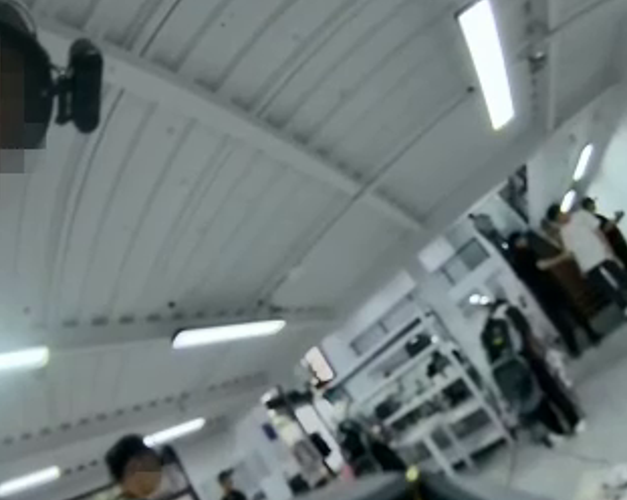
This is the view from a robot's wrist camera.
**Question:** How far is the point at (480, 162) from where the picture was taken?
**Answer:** The estimated depth of the point at (480, 162) from the camera is 11.3 feet.

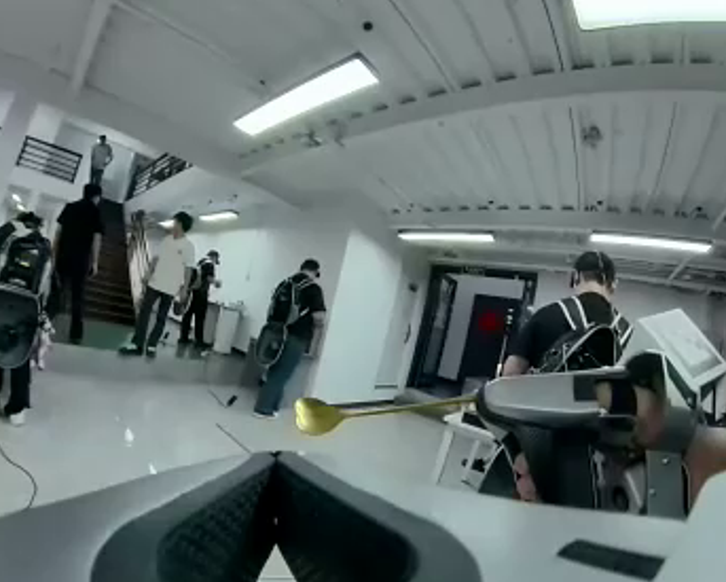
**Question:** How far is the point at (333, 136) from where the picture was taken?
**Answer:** The estimated depth of the point at (333, 136) from the camera is 8.7 feet.

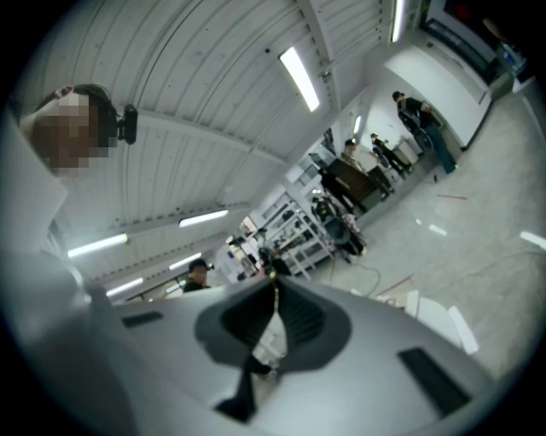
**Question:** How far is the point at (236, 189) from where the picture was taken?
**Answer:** The estimated depth of the point at (236, 189) from the camera is 10.9 feet.

